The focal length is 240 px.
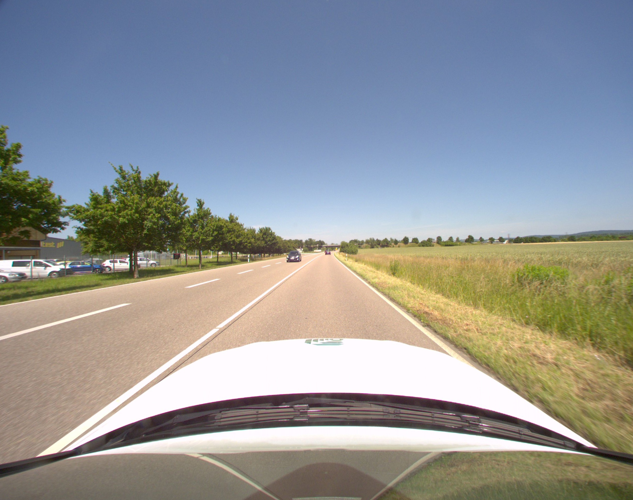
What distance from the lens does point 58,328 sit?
490cm

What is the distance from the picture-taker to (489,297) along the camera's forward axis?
6581mm

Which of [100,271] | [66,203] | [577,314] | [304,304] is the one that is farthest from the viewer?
[100,271]

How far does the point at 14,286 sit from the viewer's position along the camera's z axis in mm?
16241

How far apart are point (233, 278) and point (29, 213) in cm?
869

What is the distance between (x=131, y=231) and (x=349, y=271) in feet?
54.5

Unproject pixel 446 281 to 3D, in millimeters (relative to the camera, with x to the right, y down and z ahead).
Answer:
(4837, 1241, 9161)

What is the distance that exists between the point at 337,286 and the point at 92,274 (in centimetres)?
2817

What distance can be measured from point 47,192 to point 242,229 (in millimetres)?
28128

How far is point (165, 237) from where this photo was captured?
63.5ft

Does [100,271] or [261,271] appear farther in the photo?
[100,271]

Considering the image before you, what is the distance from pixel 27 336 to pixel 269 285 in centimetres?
676

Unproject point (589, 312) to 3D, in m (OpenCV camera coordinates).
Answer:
(4.84, 1.15, 4.28)

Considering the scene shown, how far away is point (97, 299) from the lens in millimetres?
7845

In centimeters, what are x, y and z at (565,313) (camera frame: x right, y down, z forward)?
(474, 124, 459)

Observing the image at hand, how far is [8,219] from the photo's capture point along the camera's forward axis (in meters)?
10.9

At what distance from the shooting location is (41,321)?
17.7 ft

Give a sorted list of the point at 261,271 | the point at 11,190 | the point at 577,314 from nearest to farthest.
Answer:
the point at 577,314 < the point at 11,190 < the point at 261,271

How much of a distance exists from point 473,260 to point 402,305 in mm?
13966

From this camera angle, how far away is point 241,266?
23.6m

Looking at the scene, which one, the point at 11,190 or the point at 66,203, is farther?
the point at 66,203

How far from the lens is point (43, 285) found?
16722 millimetres
